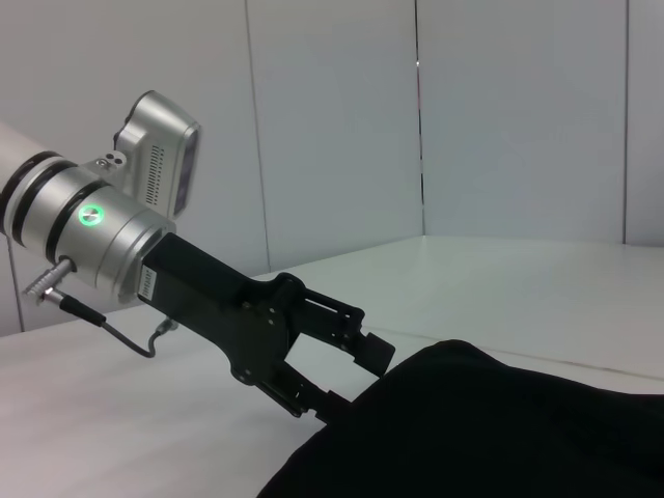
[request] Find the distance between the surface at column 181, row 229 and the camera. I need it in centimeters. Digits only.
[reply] 97.6
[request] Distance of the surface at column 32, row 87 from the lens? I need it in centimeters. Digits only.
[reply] 82.0
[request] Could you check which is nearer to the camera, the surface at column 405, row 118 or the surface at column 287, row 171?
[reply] surface at column 287, row 171
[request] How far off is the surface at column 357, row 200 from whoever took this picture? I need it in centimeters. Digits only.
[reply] 121.2
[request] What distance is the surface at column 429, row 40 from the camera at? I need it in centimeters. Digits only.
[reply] 124.7
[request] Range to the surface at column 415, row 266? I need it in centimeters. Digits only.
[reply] 101.8
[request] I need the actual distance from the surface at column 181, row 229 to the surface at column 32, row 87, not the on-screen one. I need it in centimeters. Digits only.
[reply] 28.1
